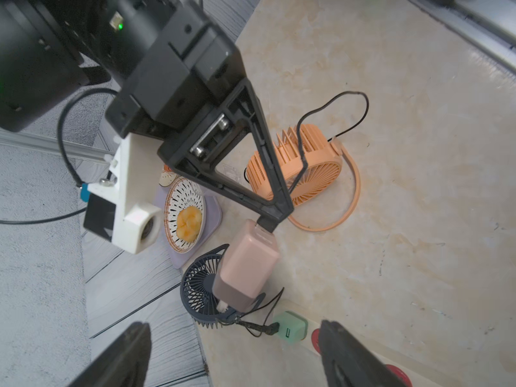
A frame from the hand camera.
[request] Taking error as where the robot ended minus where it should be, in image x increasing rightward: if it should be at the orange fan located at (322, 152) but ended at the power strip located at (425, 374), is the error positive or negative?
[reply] positive
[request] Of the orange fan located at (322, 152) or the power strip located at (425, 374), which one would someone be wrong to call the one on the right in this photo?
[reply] the orange fan
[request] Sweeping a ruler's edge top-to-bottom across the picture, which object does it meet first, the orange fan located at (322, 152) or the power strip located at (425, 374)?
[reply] the orange fan
